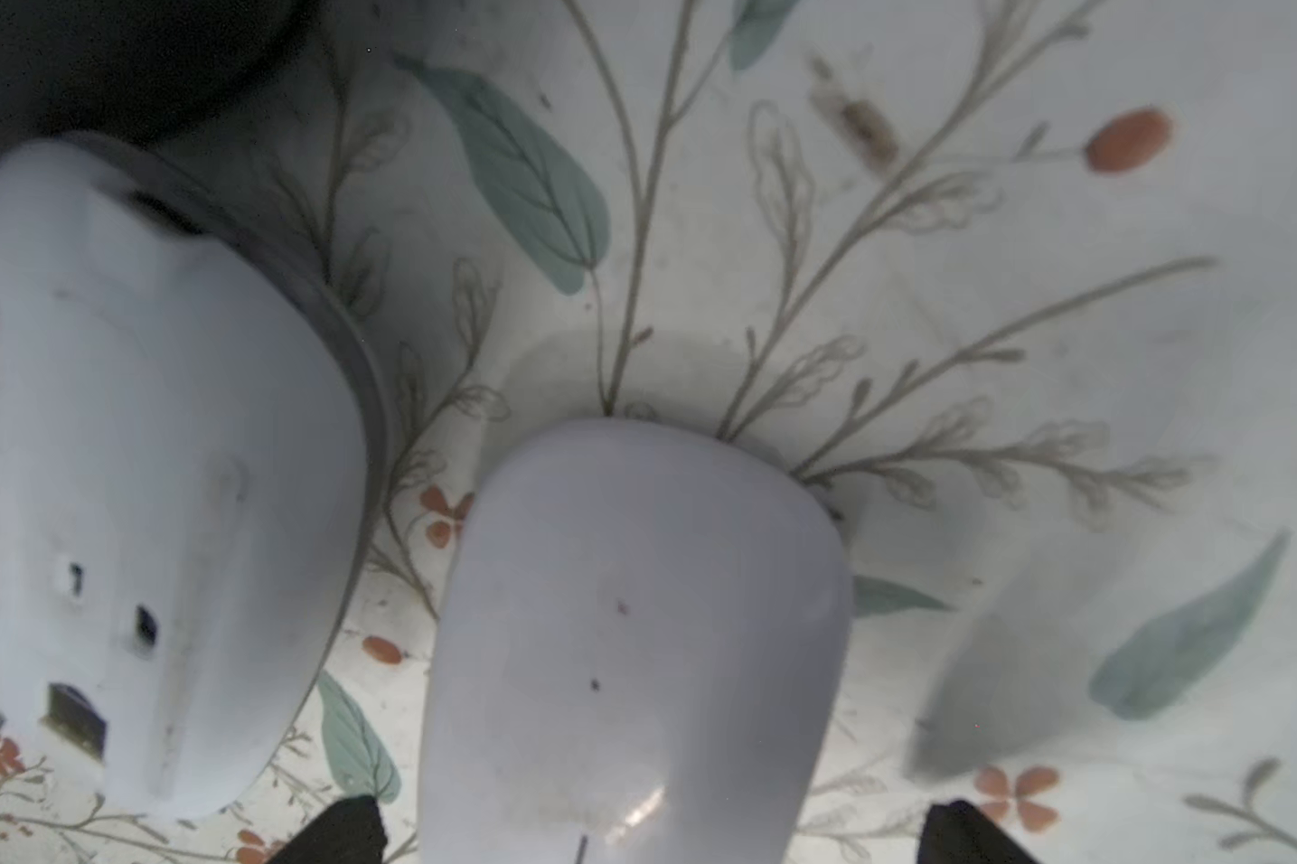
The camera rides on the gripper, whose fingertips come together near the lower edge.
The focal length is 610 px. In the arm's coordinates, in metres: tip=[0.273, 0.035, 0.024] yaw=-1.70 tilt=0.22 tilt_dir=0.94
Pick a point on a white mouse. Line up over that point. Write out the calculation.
White mouse: pixel (632, 705)
Going straight down, the gripper lands at: (660, 833)
Offset right in the image ≈ -0.003 m
Offset up in the image ≈ 0.026 m
Image right, in the arm's axes = (cos(yaw), sin(yaw)) = (cos(-1.70), sin(-1.70)) = (-0.129, -0.992)
Image up, in the arm's axes = (-sin(yaw), cos(yaw)) = (0.992, -0.129)
Move = offset right × image right + offset up × image up = -0.003 × (-0.129, -0.992) + 0.026 × (0.992, -0.129) = (0.026, 0.000) m
New position = tip + move = (0.273, 0.035) + (0.026, 0.000) = (0.299, 0.035) m
Length of the move = √(0.026² + 0.000²) = 0.026 m
Lined up before moving (within 0.02 m)? 0.026 ≥ 0.02, so no
